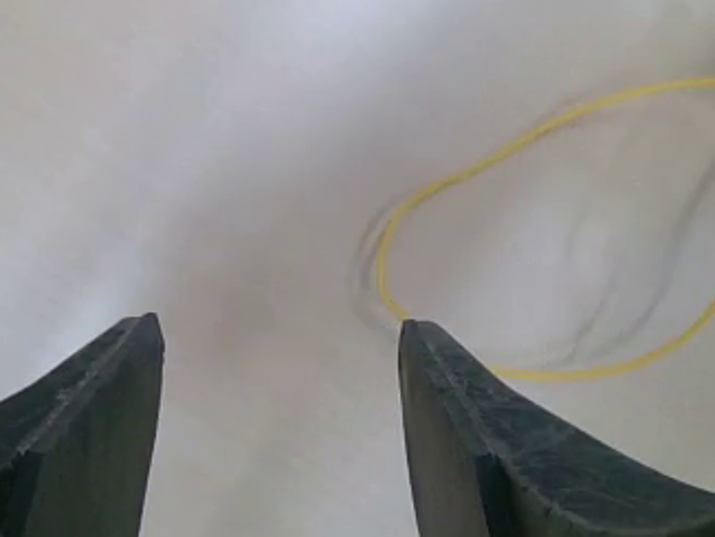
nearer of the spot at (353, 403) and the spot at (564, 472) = the spot at (564, 472)
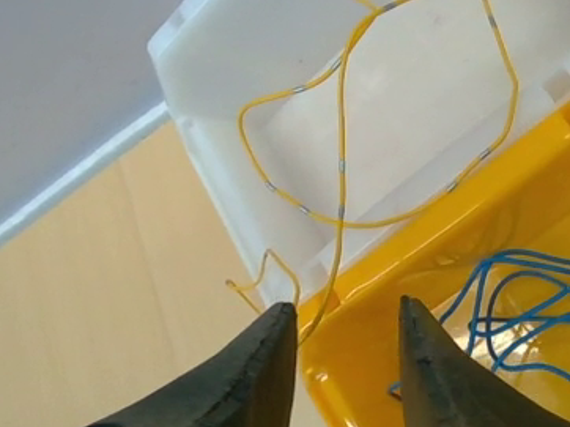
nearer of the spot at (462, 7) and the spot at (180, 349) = the spot at (462, 7)
